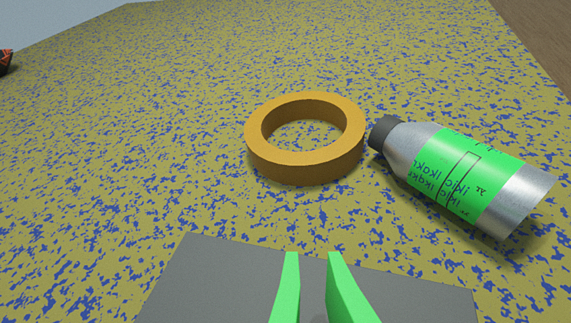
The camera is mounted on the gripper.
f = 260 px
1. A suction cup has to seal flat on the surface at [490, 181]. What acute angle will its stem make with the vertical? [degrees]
36°
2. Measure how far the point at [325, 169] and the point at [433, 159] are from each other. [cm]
7.1 cm
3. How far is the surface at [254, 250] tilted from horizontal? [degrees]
0°
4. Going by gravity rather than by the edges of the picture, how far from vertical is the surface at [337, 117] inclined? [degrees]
0°
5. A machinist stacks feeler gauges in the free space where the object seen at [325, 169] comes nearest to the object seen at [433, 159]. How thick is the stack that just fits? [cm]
0.5 cm
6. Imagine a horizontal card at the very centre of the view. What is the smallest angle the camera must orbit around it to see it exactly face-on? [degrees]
46°
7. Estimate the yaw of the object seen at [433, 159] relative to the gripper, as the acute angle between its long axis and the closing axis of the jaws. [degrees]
54°
